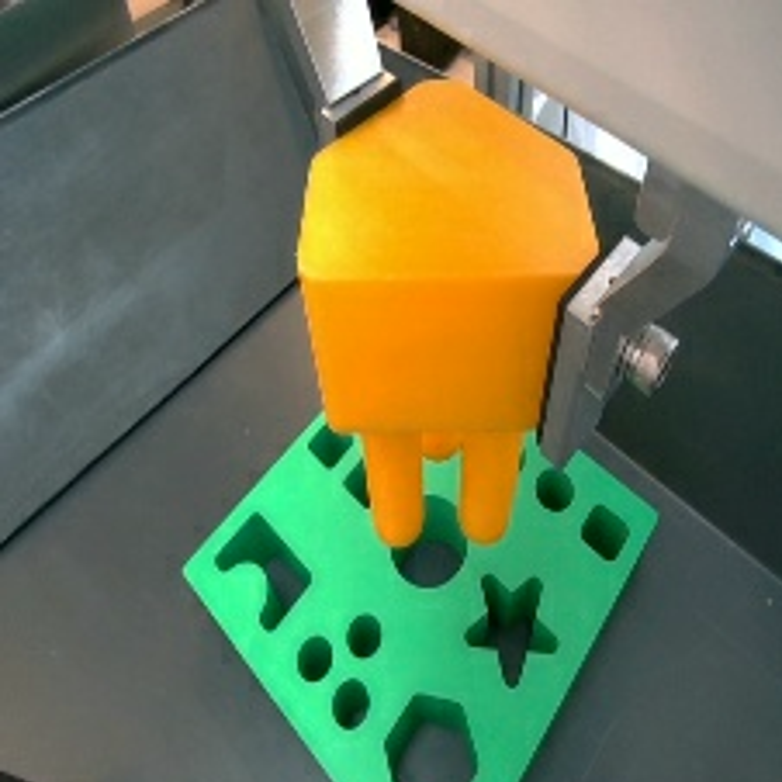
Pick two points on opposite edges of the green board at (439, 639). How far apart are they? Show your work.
Physical span ≈ 23.6 cm
Edge pixels: (224, 524), (560, 703)
Apparent span = sqrt((560 - 224)^2 + (703 - 524)^2) = 381 px
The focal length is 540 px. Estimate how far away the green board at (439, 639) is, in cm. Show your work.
Distance from the camera = focal length * physical span / apparent span = 540 * 23.6 / 381 = 33.4 cm
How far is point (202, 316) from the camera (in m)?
0.503
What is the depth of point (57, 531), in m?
0.432
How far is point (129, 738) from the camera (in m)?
0.358
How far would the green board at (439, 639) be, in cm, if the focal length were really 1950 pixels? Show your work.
Distance from the camera = focal length * physical span / apparent span = 1950 * 23.6 / 381 = 120.8 cm
